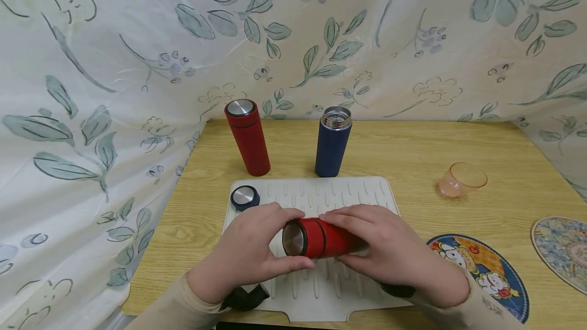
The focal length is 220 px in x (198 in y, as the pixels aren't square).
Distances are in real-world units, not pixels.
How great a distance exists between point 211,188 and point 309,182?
258 millimetres

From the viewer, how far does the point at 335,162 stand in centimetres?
53.3

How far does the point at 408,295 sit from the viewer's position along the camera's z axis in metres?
0.301

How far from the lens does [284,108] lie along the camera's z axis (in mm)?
689

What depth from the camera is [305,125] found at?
717mm

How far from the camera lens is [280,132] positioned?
2.278ft

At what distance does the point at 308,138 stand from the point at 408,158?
29.3cm

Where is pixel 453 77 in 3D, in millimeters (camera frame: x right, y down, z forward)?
(439, -265, 585)

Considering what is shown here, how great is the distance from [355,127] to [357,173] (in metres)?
0.206

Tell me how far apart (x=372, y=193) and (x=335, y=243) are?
0.271 m

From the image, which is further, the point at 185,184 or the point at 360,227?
the point at 185,184

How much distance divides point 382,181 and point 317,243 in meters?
0.345

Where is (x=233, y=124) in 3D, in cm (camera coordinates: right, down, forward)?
(-11.7, -9.1, 43.3)

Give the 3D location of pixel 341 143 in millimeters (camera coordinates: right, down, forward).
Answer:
(112, -54, 482)

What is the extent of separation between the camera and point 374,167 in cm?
59.2

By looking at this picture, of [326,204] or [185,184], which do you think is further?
[185,184]

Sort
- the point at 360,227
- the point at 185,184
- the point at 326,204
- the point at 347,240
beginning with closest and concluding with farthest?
the point at 360,227 → the point at 347,240 → the point at 326,204 → the point at 185,184

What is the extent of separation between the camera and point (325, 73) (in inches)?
22.99

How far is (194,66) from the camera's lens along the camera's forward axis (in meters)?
0.456

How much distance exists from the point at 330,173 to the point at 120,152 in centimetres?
45.0

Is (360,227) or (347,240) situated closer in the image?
(360,227)

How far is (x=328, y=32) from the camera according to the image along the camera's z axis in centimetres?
49.2

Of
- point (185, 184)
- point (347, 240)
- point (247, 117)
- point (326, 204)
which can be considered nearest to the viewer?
point (347, 240)
